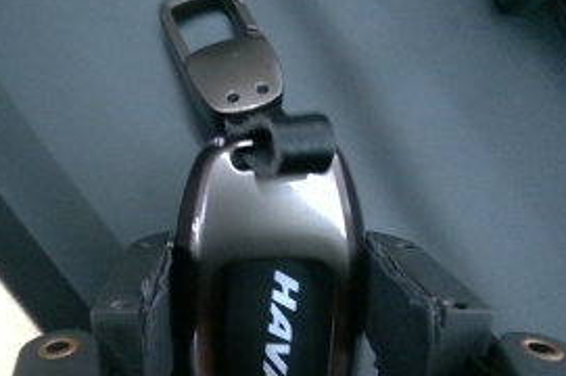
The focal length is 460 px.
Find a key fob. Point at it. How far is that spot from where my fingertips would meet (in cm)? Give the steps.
Where the fingertips would meet: pixel (267, 268), depth: about 11.2 cm
Key fob: pixel (266, 264), depth: about 8.4 cm
Forward = object depth - fingertip depth = 8.4 - 11.2 = -2.8 cm
Right of the fingertips: about -0.2 cm
Down from the fingertips: about -0.2 cm
Distance = sqrt(forward^2 + right^2 + down^2) = sqrt((-2.8)^2 + (-0.2)^2 + (-0.2)^2) = 2.8 cm
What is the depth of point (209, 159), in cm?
8.3
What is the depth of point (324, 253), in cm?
8.4
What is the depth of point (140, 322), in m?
0.07
